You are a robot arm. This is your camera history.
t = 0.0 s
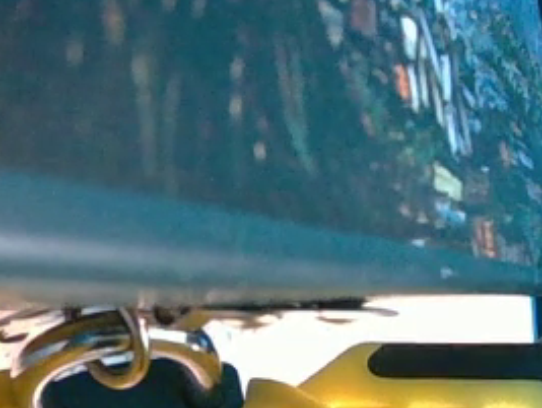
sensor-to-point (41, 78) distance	0.051 metres
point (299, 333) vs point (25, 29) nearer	point (25, 29)
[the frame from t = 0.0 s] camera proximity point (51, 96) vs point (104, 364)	point (51, 96)
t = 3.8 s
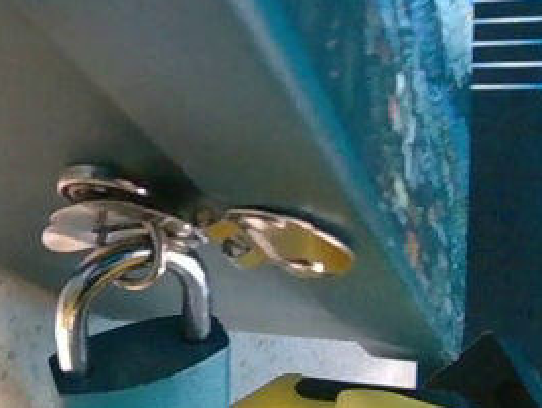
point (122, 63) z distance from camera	0.059 metres
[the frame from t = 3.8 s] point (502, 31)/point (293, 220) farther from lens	point (502, 31)
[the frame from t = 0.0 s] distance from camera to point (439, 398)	0.129 metres
